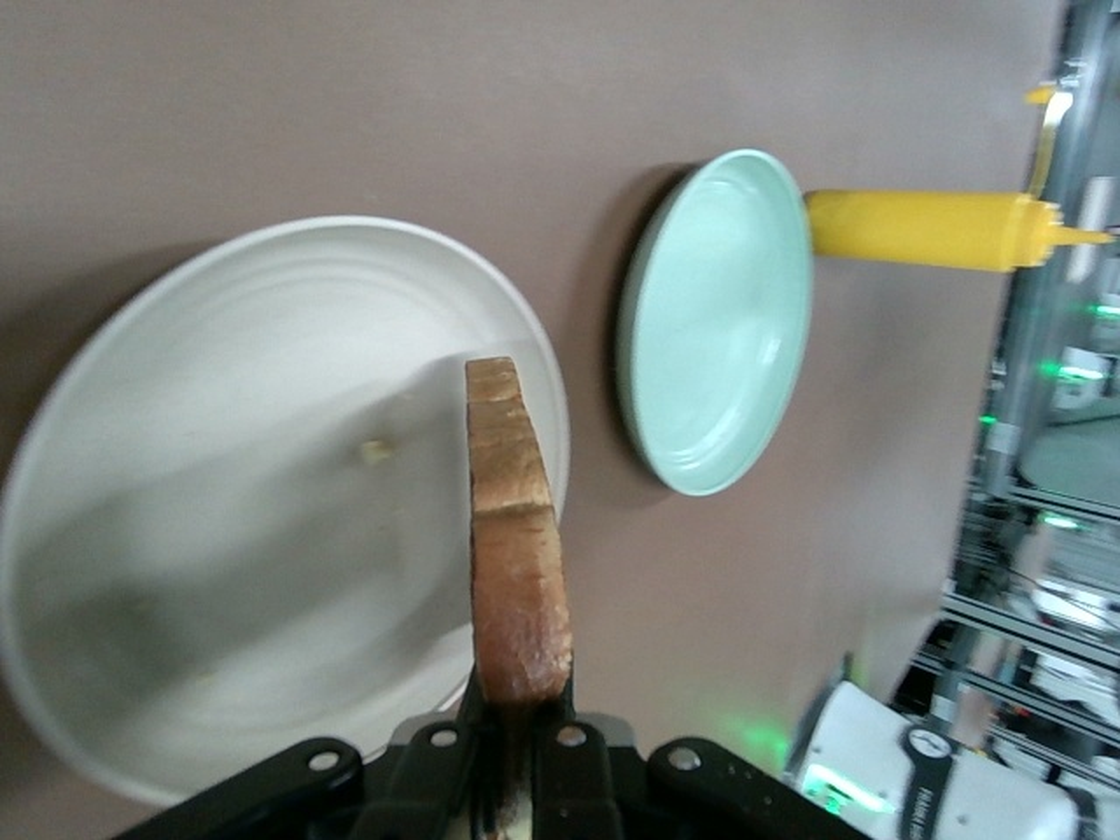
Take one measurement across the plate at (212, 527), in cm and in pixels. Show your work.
Real size ≈ 19.6 cm
Opposite edges: (108, 787), (435, 232)
Size in pixels = √((435 - 108)² + (787 - 232)²) = 644 px
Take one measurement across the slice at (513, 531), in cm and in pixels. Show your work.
Real size ≈ 1.7 cm
Opposite edges: (471, 534), (557, 529)
Size in pixels = √((557 - 471)² + (534 - 529)²) = 86 px
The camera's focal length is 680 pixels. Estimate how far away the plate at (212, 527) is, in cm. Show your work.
Distance = focal length × real size / size in pixels = 680 × 19.6 / 644 = 20.7 cm
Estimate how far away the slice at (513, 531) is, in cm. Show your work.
Distance = focal length × real size / size in pixels = 680 × 1.7 / 86 = 13.4 cm
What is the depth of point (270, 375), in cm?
22.0
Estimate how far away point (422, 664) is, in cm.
29.1
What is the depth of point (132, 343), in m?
0.177
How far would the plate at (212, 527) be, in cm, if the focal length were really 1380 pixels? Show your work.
Distance = focal length × real size / size in pixels = 1380 × 19.6 / 644 = 42.0 cm
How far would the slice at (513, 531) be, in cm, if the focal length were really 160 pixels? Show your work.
Distance = focal length × real size / size in pixels = 160 × 1.7 / 86 = 3.2 cm
